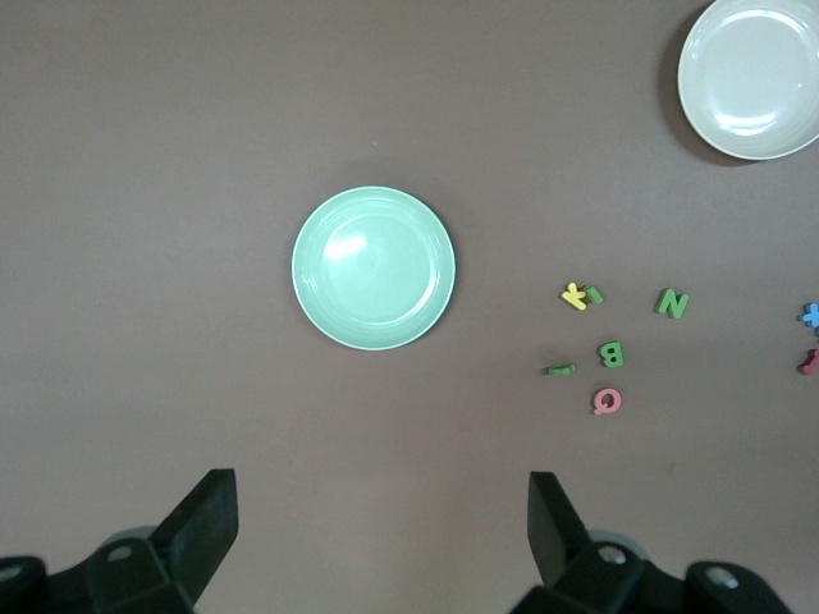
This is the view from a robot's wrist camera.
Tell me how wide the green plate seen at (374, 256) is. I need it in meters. 0.199
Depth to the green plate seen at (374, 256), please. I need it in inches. 24.6
